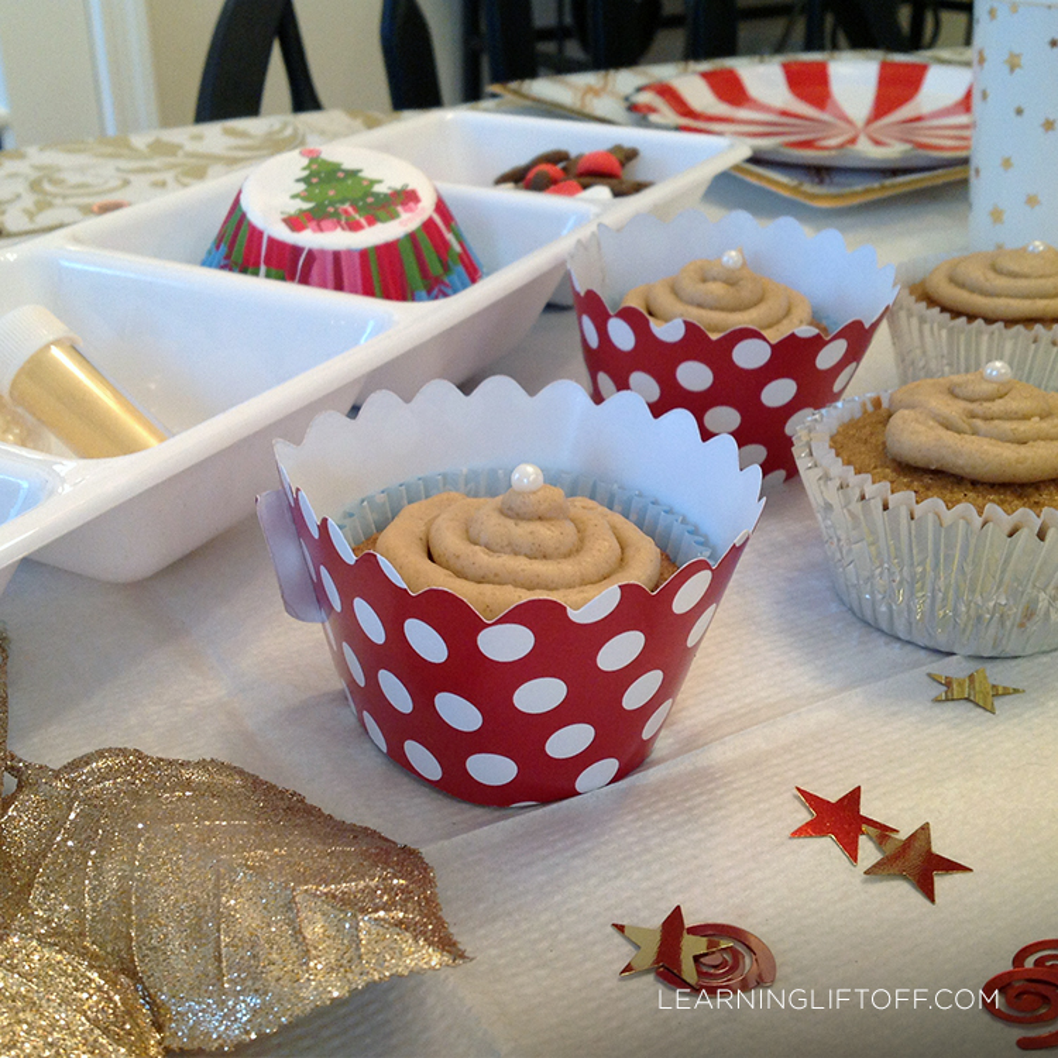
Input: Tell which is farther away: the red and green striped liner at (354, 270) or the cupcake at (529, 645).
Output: The red and green striped liner, it's more distant.
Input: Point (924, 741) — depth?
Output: Maybe 13.3 in.
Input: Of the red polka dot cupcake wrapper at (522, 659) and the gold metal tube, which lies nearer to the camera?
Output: The closer one is the red polka dot cupcake wrapper.
